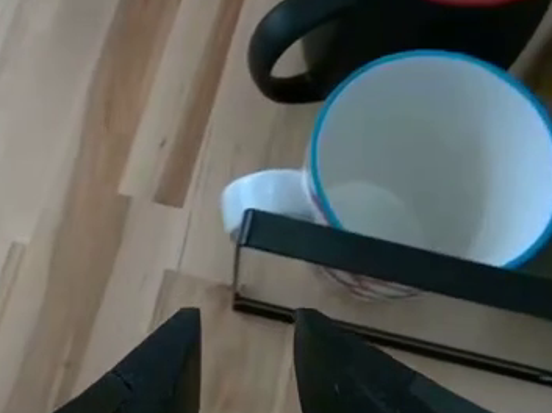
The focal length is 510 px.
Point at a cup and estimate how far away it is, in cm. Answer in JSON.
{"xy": [377, 7], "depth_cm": 20.1}
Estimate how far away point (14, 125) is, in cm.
34.4
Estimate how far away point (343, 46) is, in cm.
22.5
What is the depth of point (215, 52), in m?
0.355
